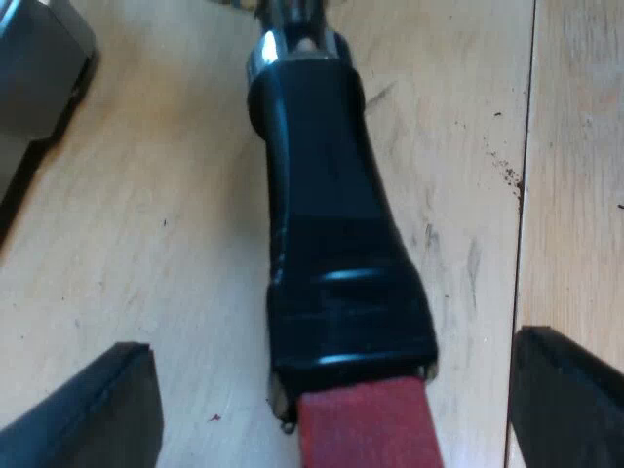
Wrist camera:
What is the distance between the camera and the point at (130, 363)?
10.5 centimeters from the camera.
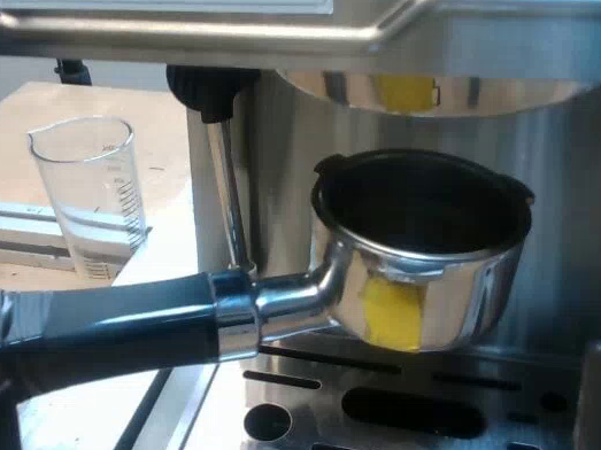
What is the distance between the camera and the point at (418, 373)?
29.8 centimeters from the camera.
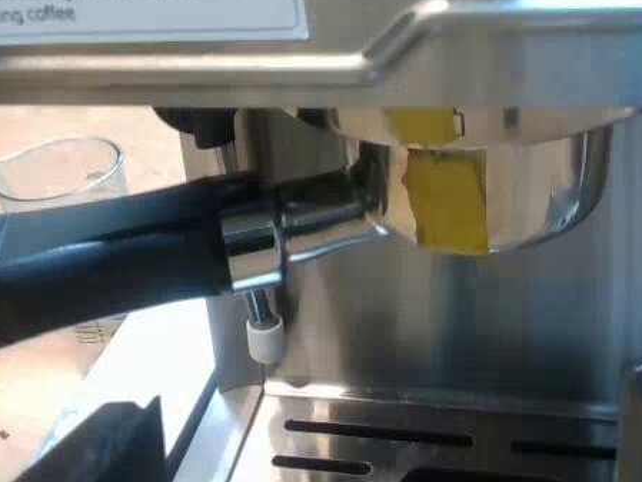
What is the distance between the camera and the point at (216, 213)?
18.4 centimeters from the camera.
